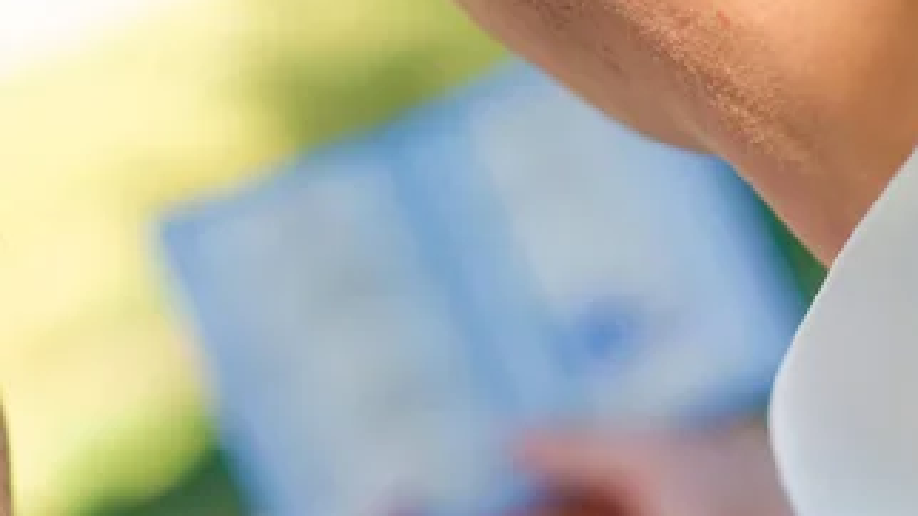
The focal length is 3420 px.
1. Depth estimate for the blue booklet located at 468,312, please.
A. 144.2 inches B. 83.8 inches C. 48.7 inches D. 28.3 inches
C. 48.7 inches
